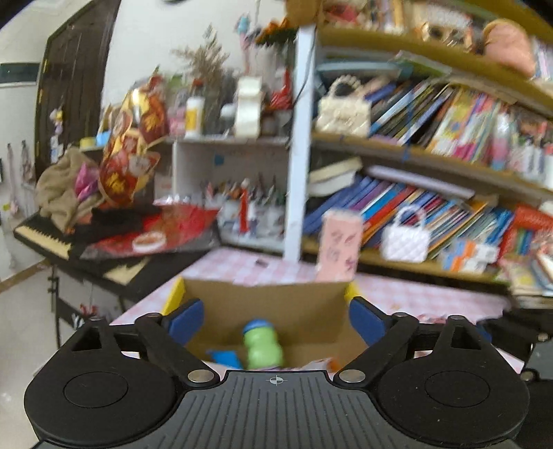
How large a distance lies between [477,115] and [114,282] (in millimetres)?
993

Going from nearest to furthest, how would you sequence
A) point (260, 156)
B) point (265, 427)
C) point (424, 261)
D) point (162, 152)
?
point (265, 427) < point (424, 261) < point (162, 152) < point (260, 156)

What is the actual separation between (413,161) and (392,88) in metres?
0.204

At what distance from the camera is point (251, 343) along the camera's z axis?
31.8 centimetres

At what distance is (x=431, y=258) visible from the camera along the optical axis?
626 millimetres

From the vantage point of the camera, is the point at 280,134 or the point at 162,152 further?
the point at 162,152

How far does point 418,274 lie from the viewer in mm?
612

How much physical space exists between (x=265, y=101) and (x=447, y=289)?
2.380 ft

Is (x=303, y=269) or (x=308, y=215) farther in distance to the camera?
(x=308, y=215)

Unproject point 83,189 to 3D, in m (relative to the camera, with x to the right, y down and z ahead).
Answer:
(-0.765, -0.193, 0.791)

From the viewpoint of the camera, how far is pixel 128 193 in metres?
0.741

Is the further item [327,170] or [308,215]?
[308,215]

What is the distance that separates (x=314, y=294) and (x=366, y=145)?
1.312ft

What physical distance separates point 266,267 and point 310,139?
1.075 ft

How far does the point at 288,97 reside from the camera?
64.5cm

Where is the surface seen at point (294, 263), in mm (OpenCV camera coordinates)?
(43, 64, 659)

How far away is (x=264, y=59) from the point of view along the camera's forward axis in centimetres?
71.2

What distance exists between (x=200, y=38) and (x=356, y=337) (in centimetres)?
112.1

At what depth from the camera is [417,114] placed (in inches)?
21.05

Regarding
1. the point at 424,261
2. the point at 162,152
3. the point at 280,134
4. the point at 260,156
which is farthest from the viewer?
the point at 260,156

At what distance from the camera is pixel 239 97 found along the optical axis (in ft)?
1.705

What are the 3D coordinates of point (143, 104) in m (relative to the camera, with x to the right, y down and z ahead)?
(-0.432, -0.429, 0.663)

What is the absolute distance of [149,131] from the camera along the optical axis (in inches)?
26.69
